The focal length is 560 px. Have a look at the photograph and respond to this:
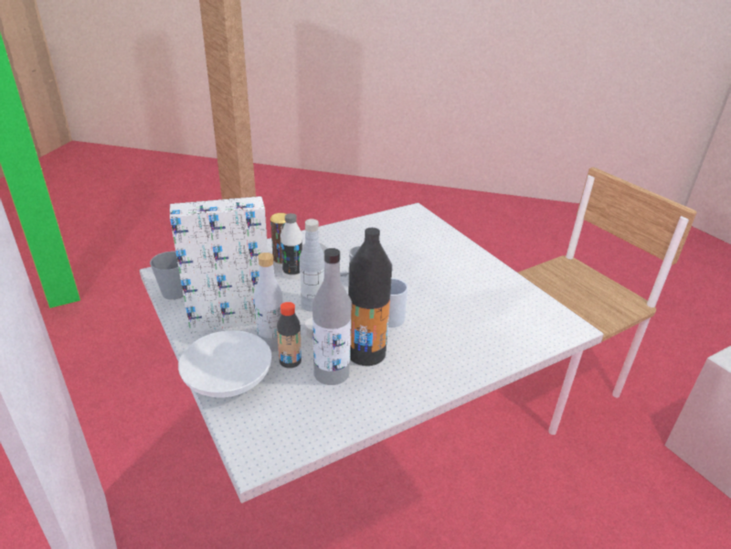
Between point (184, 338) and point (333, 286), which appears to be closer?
point (333, 286)

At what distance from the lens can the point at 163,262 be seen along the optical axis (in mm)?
1409

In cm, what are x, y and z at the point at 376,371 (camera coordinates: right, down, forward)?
(2.5, 20.8, 121.6)

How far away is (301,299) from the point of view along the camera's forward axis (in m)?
1.390

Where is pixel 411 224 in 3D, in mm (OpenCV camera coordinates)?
(145, -156, 1775)

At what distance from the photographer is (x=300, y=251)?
146.1 cm

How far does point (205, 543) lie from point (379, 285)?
1.137m

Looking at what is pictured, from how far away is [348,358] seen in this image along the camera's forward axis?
1.166m

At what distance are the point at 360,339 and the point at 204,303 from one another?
366 millimetres

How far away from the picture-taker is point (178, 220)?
114.2cm

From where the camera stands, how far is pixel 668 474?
2.007m

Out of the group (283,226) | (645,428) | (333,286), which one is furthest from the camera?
(645,428)

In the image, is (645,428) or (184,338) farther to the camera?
(645,428)

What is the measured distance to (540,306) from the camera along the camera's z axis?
56.42 inches

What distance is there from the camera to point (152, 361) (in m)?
2.392

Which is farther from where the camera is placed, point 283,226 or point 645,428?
point 645,428

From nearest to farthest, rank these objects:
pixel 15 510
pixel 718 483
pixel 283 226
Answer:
pixel 283 226 → pixel 15 510 → pixel 718 483

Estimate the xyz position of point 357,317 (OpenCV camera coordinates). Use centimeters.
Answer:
(-1.6, 8.9, 116.2)

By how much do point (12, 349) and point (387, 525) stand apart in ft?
4.402

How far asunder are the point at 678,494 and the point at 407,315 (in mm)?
1297

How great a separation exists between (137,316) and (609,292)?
2060mm

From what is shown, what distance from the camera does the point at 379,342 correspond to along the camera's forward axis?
1.201 metres

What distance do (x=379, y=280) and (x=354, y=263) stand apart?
60mm
